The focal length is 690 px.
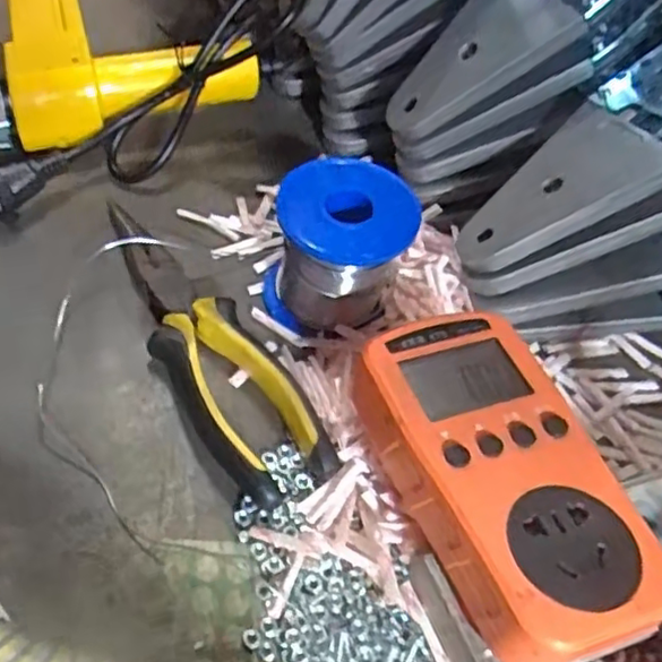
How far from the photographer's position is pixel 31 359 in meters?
0.299

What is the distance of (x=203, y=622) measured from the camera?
0.254 m

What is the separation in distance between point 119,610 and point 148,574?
1.8 centimetres

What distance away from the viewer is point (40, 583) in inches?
9.81

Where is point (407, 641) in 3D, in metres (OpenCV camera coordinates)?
(0.027, 0.114, 0.257)

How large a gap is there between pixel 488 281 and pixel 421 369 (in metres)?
0.092

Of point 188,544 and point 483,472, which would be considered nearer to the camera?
point 483,472

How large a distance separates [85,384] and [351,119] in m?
0.224

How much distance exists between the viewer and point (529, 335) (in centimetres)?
35.7

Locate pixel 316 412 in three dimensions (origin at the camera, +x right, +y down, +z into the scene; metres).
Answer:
(-0.008, 0.036, 0.306)

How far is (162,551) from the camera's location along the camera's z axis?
26.7 cm

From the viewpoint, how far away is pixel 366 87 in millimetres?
404

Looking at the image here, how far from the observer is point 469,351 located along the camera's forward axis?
0.275 metres

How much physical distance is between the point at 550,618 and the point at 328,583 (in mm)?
84

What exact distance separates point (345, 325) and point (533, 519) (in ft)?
0.436

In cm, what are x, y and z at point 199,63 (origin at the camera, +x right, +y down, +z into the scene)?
(-6.9, -13.7, 35.9)

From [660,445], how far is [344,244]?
0.555ft

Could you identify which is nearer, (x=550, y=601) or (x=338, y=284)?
(x=550, y=601)

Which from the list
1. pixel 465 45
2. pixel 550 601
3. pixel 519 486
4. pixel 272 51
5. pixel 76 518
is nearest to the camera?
pixel 550 601

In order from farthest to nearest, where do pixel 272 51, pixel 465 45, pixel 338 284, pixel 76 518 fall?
1. pixel 272 51
2. pixel 465 45
3. pixel 338 284
4. pixel 76 518

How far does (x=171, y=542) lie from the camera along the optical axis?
0.270m

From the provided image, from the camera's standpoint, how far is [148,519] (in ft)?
0.894

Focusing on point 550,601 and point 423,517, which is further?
point 423,517
